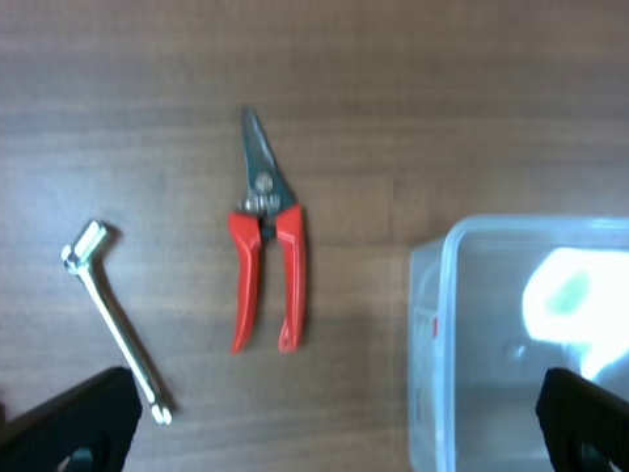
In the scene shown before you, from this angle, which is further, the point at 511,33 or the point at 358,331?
the point at 511,33

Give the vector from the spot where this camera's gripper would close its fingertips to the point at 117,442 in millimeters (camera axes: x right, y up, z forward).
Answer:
(-46, -9, -5)

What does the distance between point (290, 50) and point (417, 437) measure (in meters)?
0.30

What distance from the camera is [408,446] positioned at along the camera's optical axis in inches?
11.81

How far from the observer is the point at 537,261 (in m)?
0.32

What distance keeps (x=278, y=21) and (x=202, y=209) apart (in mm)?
149

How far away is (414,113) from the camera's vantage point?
0.32 meters

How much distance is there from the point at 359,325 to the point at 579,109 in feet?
0.81

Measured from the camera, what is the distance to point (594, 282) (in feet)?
1.04

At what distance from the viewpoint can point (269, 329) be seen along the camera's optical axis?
0.981ft

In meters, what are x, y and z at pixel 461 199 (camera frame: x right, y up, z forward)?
(0.111, 0.027, 0.315)

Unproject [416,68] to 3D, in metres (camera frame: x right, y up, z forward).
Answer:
(0.078, 0.127, 0.319)

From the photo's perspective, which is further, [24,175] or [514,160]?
[514,160]

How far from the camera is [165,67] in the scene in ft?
1.01

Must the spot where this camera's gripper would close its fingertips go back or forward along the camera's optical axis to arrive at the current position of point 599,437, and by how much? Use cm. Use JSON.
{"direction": "back", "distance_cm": 2.4}

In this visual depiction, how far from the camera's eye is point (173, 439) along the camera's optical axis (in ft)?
0.95

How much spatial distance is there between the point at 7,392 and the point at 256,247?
0.19m

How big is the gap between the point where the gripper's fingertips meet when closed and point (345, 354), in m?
0.21

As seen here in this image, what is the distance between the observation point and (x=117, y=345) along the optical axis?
292 millimetres

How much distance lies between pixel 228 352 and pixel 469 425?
18.2 centimetres

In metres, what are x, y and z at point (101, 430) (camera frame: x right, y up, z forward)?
(-0.041, -0.038, 0.084)

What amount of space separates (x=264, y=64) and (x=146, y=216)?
137mm

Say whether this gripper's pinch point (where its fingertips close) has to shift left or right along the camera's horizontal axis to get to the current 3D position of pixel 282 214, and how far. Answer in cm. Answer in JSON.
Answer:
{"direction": "left", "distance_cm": 2.7}

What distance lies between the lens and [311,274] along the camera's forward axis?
0.30m
